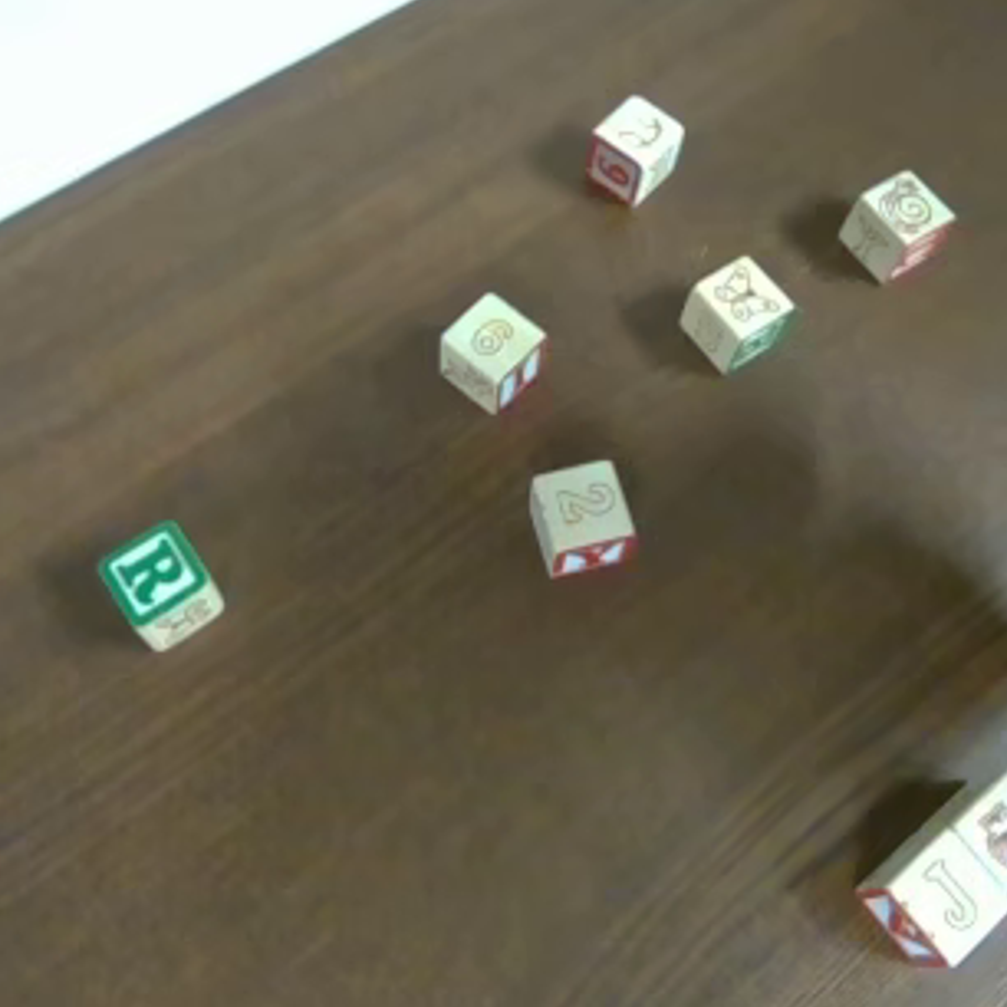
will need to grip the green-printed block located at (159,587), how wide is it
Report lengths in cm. About 3.0 cm.
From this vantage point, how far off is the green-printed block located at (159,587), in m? Approximately 0.370 m.
